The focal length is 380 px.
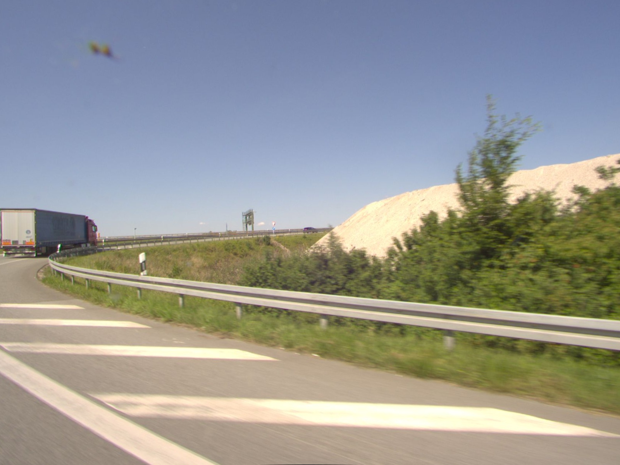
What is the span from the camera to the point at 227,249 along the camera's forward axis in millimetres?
66993

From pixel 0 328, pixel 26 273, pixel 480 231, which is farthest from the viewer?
pixel 26 273

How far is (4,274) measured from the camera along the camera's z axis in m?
17.8

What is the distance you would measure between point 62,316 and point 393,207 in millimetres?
35649

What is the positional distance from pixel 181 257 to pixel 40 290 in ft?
134

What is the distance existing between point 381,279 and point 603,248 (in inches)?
175

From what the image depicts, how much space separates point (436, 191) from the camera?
37.5 meters

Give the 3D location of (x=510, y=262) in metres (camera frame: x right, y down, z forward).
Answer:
(4.03, 0.58, 7.69)

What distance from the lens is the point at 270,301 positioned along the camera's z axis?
6721 mm

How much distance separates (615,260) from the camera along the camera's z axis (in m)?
7.45

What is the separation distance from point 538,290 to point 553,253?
3.46 feet

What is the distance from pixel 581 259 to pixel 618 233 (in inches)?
35.2

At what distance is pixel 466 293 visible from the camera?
25.9 ft

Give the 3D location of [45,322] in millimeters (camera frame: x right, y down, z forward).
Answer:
(-5187, 1713, 7393)

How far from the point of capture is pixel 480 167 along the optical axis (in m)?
8.39

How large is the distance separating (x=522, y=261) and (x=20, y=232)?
1455 inches

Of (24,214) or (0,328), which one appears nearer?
(0,328)

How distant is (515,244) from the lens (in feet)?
25.9

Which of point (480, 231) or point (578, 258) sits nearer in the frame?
point (578, 258)

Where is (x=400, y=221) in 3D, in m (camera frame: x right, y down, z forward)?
(8.67, -1.03, 36.34)

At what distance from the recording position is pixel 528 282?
7.23 m

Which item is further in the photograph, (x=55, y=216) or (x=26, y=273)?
(x=55, y=216)

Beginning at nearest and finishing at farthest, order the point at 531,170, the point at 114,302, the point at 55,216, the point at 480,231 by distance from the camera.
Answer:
the point at 480,231, the point at 114,302, the point at 531,170, the point at 55,216
